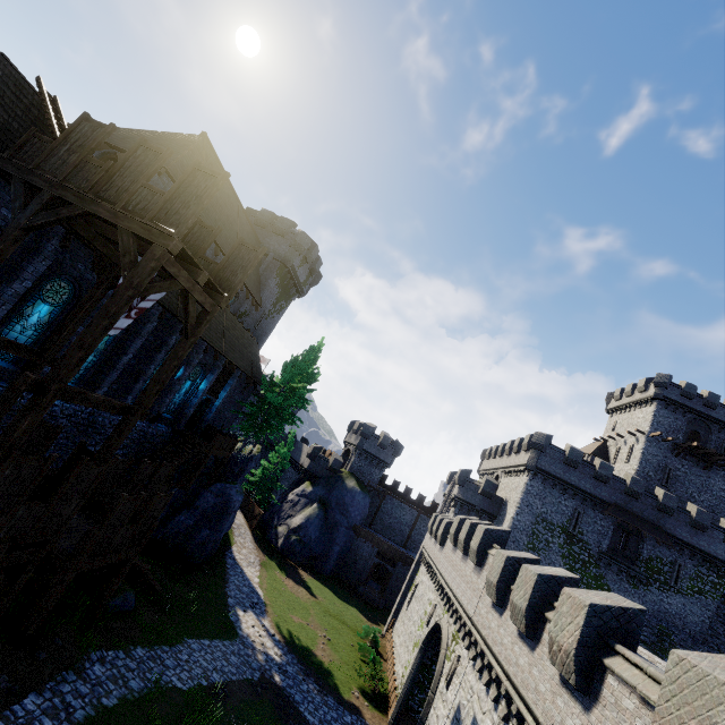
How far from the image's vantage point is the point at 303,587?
33.3 m

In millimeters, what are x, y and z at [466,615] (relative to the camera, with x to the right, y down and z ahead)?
(4861, 11873, 17000)

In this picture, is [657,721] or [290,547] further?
[290,547]

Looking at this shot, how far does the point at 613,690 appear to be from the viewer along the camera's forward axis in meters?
7.51

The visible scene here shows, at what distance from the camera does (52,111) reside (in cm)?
1237

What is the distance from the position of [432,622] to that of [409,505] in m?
27.5

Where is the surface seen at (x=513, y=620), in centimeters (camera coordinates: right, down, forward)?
(497, 847, 1191)

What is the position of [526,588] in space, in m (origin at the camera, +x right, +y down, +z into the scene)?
(5.27, 7.28, 11.67)

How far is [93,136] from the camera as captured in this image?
33.2ft

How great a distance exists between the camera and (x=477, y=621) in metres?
15.3

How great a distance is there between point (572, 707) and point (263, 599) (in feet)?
80.7

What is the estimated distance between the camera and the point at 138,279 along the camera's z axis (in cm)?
858

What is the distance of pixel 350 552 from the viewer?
42188 millimetres

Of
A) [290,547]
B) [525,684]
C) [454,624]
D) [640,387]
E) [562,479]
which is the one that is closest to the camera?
[525,684]

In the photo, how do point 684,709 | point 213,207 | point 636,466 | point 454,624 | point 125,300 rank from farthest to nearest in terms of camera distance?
point 636,466, point 213,207, point 454,624, point 125,300, point 684,709

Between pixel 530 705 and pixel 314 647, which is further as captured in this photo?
pixel 314 647

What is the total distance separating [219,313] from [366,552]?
32237 mm

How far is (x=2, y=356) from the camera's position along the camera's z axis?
526 inches

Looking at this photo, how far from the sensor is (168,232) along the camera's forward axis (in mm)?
8898

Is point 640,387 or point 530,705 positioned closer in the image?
point 530,705

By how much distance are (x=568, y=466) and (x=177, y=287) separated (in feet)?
127

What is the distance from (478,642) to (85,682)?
536 inches

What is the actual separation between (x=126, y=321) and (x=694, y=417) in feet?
186
